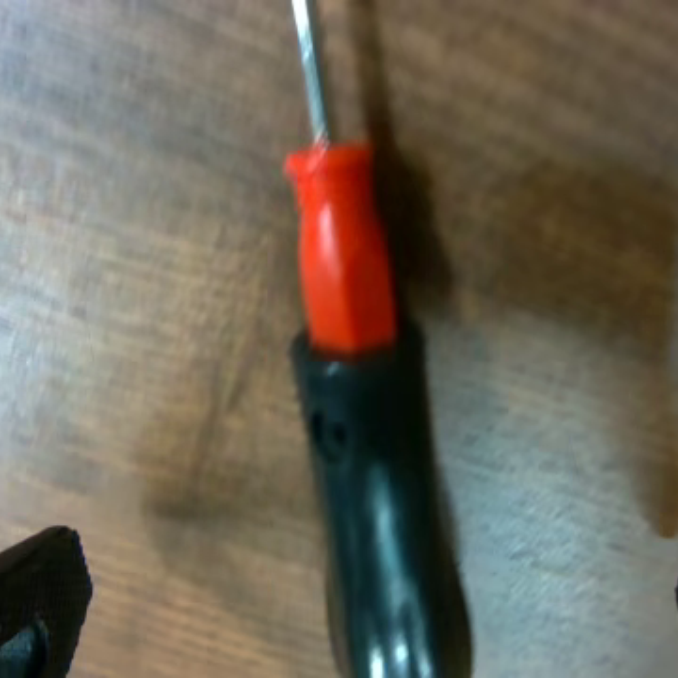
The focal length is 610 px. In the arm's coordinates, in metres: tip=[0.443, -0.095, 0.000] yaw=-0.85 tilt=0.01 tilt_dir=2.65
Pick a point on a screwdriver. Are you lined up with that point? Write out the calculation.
Screwdriver: at (394, 599)
Going straight down, the gripper lands at: (381, 561)
Gap right in the picture ≈ 0.002 m
Gap up in the picture ≈ -0.001 m
Picture right, in the arm's axes = (cos(yaw), sin(yaw)) = (cos(-0.85), sin(-0.85)) = (0.660, -0.751)
Picture up, in the arm's axes = (-sin(yaw), cos(yaw)) = (0.751, 0.660)
Move = gap right × picture right + gap up × picture up = 0.002 × (0.660, -0.751) + (-0.001) × (0.751, 0.660) = (0.001, -0.002) m
New position = tip + move = (0.443, -0.095) + (0.001, -0.002) = (0.444, -0.097) m
Length of the move = √(0.001² + (-0.002)²) = 0.002 m
Lined up (within 0.02 m)? 0.002 < 0.02, so yes
